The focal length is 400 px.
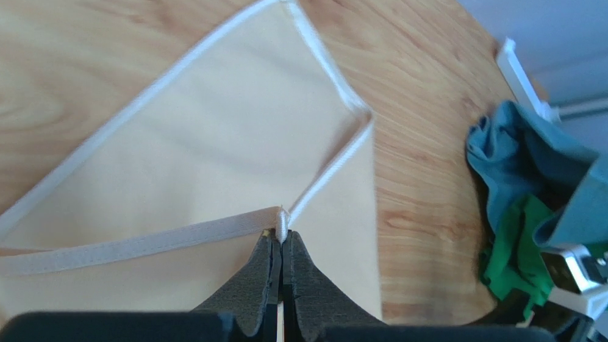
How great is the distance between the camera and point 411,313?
425 millimetres

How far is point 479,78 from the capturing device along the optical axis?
62.5 cm

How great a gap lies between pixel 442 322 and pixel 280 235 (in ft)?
1.319

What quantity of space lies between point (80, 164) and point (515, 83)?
693 mm

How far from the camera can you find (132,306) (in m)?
0.217

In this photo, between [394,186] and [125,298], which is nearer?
[125,298]

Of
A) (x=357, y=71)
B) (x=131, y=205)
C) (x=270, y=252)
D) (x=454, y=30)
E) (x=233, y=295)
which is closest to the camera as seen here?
(x=233, y=295)

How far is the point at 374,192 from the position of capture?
406 mm

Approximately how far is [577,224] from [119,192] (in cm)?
47.7

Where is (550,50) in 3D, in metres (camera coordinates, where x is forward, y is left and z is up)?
(0.699, -0.417, 0.203)

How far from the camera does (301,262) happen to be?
0.355ft

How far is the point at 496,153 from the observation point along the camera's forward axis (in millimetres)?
571

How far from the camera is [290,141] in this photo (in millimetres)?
336

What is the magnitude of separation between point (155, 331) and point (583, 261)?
0.422 metres

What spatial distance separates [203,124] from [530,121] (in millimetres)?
500

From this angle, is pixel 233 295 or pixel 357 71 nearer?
pixel 233 295

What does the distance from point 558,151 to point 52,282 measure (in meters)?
0.601

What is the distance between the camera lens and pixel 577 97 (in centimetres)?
81.5

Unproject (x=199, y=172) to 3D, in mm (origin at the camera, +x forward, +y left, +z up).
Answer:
(273, 73, -1)

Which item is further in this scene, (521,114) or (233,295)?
(521,114)

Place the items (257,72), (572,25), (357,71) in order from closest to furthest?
(257,72)
(357,71)
(572,25)

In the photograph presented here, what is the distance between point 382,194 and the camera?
415 mm

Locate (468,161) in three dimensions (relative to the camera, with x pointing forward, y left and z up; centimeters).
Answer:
(56.1, -22.6, 1.3)
